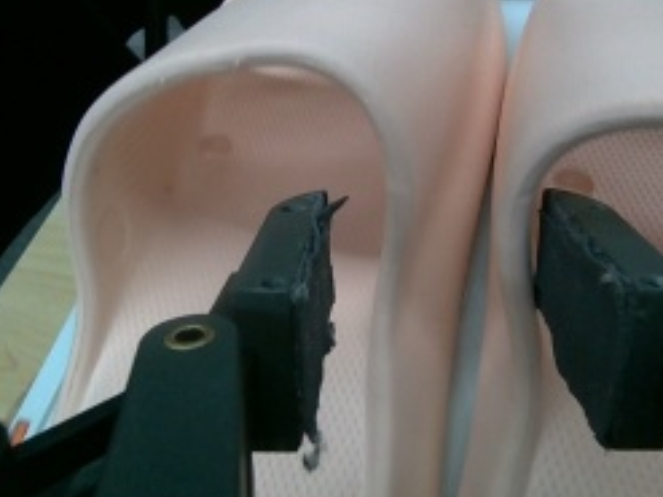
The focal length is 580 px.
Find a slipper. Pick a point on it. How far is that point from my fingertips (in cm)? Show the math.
Where the fingertips would meet: pixel (433, 251), depth: about 11.2 cm
Slipper: pixel (355, 138), depth: about 17.6 cm
Ahead = object depth - fingertip depth = 17.6 - 11.2 = 6.4 cm
Right of the fingertips: about -1.8 cm
Down from the fingertips: about -2.9 cm
Total distance = sqrt(ahead^2 + right^2 + down^2) = sqrt(6.4^2 + (-1.8)^2 + (-2.9)^2) = 7.3 cm
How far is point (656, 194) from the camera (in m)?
0.148
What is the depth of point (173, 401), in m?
0.061
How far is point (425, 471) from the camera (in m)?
0.128
